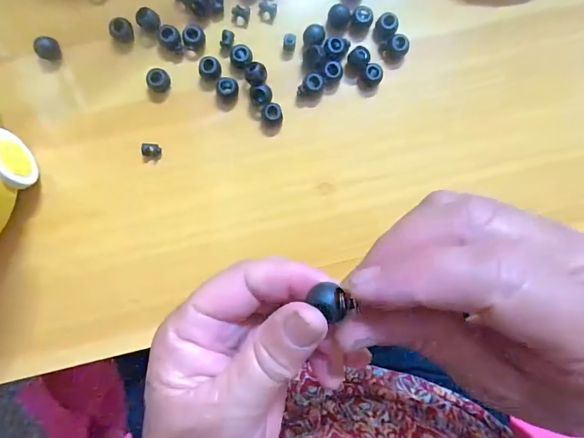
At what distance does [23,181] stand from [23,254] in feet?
0.189

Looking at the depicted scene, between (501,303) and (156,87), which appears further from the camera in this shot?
(156,87)

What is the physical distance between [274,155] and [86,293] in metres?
0.171

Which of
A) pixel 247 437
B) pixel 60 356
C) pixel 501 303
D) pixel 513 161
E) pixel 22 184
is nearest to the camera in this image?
pixel 501 303

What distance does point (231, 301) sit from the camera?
157mm

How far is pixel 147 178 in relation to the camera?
276 millimetres

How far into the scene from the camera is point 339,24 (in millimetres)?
274

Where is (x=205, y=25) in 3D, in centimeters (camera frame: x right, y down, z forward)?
(-6.2, -13.8, 27.4)

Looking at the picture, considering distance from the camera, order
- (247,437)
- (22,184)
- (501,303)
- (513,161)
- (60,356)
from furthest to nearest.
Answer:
(513,161) → (60,356) → (22,184) → (247,437) → (501,303)

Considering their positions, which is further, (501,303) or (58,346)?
(58,346)

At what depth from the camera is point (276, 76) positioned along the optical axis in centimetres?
27.8

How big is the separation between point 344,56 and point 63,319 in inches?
10.95

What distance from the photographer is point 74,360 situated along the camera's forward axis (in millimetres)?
278

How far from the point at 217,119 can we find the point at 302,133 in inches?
2.47

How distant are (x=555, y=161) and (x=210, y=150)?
268 millimetres

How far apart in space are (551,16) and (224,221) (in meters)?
0.293

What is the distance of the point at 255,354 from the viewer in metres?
0.146

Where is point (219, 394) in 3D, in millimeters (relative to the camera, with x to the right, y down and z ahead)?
(-27, 66, 145)

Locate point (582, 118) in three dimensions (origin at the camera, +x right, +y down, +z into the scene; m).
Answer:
(0.224, -0.078, 0.295)

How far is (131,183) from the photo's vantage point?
0.903 feet

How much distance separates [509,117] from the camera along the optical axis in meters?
0.303

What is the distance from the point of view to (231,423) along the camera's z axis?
143 mm

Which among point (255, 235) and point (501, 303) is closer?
point (501, 303)
